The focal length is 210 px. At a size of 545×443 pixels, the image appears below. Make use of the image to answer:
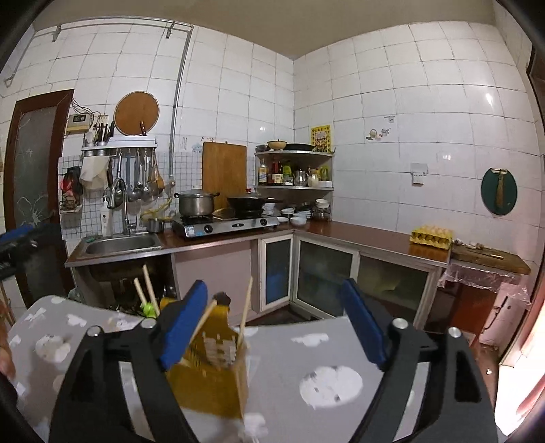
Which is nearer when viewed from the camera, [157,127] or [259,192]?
[157,127]

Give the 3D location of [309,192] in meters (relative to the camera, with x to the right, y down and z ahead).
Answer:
(0.369, -0.322, 2.112)

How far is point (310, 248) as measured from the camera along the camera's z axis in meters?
1.53

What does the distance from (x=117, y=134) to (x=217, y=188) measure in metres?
0.98

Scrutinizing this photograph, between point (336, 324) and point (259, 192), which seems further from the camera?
point (259, 192)

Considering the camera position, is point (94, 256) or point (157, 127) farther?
point (157, 127)

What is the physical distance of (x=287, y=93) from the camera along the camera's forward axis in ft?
6.95

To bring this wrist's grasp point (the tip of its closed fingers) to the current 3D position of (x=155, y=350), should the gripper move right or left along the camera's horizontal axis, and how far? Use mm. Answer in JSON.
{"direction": "left", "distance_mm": 48}

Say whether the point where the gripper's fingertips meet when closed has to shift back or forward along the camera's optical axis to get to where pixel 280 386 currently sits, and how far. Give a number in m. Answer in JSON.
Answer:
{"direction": "forward", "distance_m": 0.155}

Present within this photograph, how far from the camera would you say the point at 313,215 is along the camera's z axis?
200.5 centimetres

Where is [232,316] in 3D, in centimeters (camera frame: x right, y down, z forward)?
(-29.6, 67.7, 141.5)

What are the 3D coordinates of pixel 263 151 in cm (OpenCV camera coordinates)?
(-9.3, -67.8, 190.0)

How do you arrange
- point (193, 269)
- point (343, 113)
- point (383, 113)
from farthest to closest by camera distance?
1. point (343, 113)
2. point (383, 113)
3. point (193, 269)

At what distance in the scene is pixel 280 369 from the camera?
32.4 cm

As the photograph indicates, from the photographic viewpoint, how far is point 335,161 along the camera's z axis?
1.91 meters

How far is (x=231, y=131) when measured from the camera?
1768mm

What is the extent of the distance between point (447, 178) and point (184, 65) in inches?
91.08

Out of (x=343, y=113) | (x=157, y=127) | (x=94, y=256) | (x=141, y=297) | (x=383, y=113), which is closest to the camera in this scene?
(x=141, y=297)

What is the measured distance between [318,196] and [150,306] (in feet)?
6.49

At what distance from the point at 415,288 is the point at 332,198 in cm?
122.5

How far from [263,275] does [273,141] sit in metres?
1.17

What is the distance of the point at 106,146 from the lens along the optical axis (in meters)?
1.03

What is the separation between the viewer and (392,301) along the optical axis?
107.6 cm

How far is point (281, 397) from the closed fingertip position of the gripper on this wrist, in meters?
0.28

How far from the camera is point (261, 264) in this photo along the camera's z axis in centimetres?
145.1

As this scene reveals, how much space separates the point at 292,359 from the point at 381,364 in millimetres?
357

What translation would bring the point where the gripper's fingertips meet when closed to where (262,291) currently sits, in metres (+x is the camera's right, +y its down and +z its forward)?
(-0.081, 0.465, 1.366)
